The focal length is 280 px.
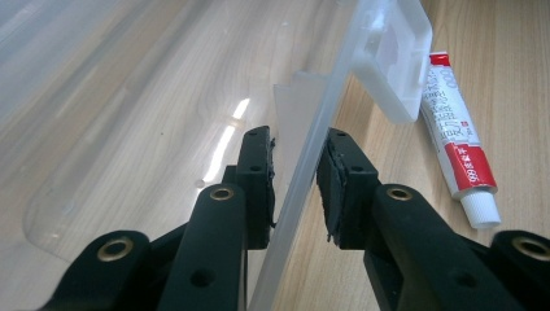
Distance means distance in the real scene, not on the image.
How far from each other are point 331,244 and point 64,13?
13.00 inches

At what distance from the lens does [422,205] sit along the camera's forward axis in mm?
71

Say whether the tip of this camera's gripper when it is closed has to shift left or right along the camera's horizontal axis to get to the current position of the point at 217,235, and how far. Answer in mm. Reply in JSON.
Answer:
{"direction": "left", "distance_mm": 22}

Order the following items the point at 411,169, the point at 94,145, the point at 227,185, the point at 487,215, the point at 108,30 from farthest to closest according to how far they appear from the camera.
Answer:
the point at 108,30
the point at 94,145
the point at 411,169
the point at 487,215
the point at 227,185

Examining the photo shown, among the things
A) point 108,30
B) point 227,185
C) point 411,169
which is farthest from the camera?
point 108,30

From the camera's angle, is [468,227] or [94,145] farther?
[94,145]

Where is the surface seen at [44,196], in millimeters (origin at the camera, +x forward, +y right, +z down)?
(188, -155, 27)

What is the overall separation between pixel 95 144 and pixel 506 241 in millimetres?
233

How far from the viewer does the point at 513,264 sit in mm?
57

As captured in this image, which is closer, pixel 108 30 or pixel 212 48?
pixel 212 48

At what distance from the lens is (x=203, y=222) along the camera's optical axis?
0.067m

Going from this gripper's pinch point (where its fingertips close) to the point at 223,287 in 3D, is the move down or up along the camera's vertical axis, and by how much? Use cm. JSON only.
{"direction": "down", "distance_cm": 1.6}

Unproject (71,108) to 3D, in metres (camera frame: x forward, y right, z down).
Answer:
(0.221, -0.161, -0.038)

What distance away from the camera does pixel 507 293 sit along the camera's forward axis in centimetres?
4.8

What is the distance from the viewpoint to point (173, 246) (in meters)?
0.069

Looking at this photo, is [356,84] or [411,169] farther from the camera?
[356,84]

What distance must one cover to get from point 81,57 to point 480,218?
1.059 feet

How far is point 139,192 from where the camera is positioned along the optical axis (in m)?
0.185

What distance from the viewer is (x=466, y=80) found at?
0.206 m

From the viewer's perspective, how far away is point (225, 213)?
0.228ft

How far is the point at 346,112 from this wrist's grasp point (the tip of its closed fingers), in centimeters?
10.5

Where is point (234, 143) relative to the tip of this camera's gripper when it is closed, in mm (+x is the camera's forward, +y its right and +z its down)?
(83, -38, -16)

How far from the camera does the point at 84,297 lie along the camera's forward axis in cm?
4.9

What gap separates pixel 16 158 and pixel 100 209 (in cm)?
8.5

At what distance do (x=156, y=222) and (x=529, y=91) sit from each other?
27.0cm

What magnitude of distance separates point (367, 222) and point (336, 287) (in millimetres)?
85

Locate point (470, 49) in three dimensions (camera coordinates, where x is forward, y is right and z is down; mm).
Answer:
(220, 154, -83)
